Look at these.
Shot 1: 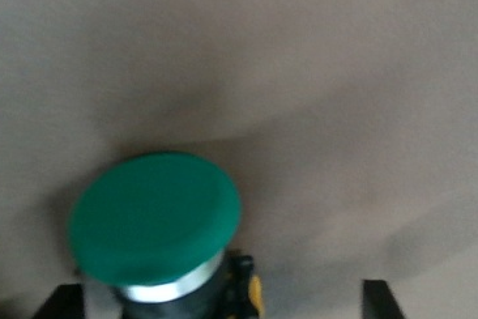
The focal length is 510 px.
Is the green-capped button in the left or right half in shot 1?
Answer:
left
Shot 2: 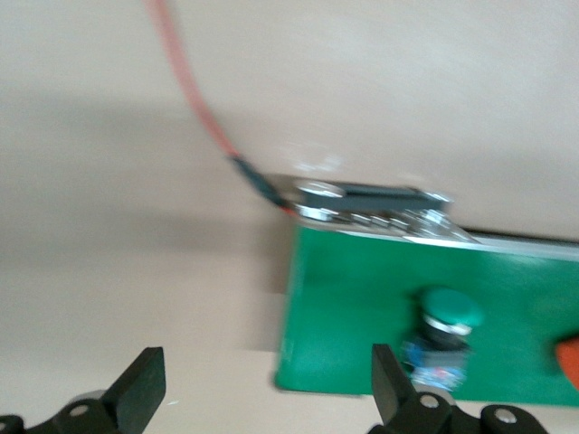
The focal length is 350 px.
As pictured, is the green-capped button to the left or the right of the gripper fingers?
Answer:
right
